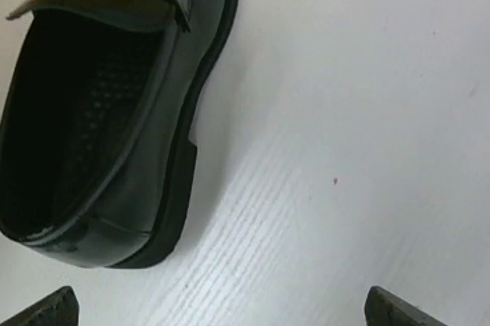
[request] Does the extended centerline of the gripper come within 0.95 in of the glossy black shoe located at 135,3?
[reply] No.
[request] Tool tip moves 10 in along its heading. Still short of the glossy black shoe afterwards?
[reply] No.
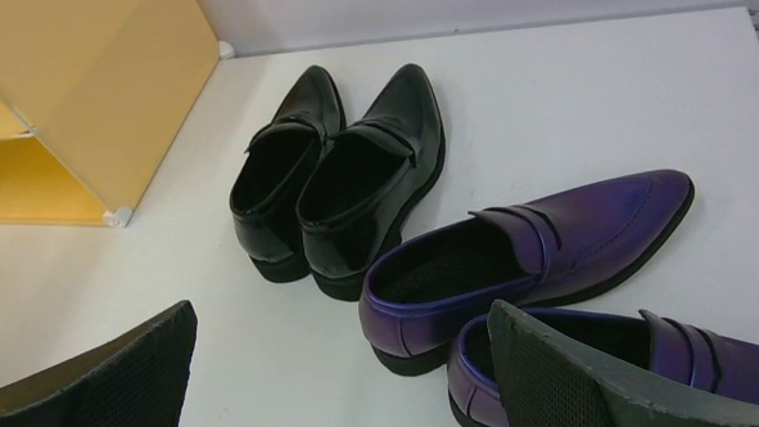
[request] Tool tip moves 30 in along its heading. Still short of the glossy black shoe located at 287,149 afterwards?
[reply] No.
